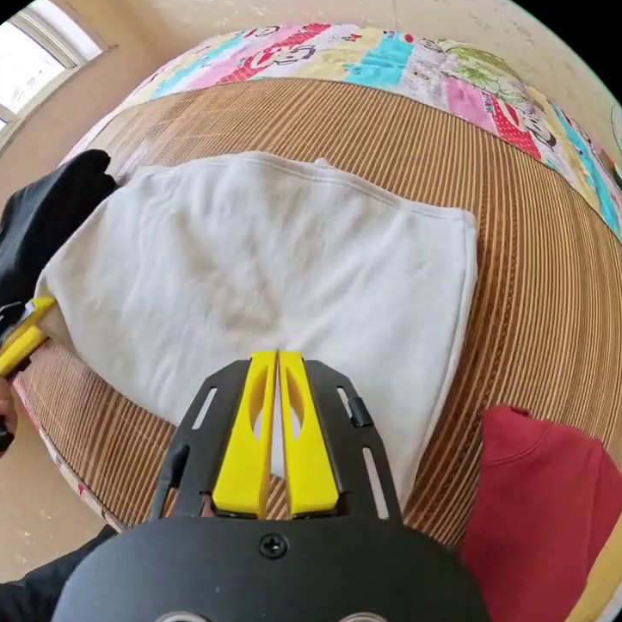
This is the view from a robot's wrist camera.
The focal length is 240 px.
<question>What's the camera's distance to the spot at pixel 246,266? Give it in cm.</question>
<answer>21.1 cm</answer>
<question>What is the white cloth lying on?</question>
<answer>It is lying on a brown striped mat.</answer>
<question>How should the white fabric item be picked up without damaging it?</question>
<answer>Pinch an edge gently and lift slowly.</answer>
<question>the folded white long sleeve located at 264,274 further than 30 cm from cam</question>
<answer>No</answer>
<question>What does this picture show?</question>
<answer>A gripper with yellow fingertips is held over a bed where a white garment is spread out among other clothes, with a second yellow-tipped tool at the left.</answer>
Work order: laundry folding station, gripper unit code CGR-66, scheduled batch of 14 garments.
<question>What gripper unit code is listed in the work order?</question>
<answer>CGR-66</answer>
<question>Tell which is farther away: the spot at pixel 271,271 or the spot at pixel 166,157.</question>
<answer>The spot at pixel 166,157</answer>
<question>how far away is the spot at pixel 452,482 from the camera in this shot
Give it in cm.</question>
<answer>16.3 cm</answer>
